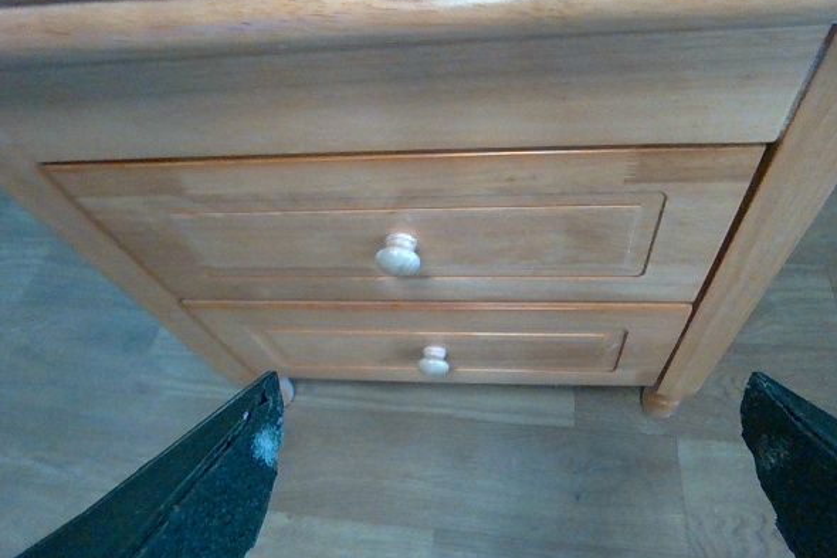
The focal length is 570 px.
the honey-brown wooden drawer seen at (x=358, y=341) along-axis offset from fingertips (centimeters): 29
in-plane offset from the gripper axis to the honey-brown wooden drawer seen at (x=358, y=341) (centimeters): 9 to the left / 22 down
